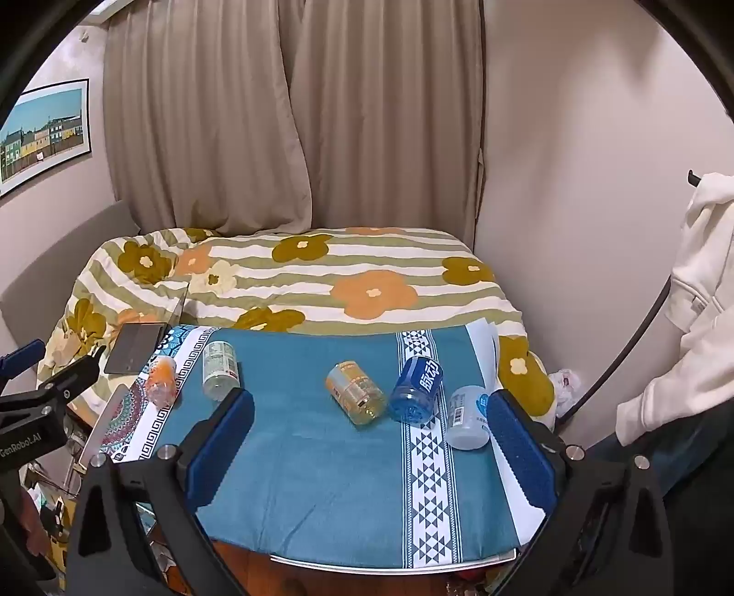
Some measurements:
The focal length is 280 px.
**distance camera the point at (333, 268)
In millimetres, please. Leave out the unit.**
1099

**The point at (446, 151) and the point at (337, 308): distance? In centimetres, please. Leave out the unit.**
108.8

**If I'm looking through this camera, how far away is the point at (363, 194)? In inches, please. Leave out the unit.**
57.7

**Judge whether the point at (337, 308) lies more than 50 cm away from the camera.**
yes

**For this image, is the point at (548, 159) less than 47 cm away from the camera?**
no

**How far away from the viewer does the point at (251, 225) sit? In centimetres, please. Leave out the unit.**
147.8

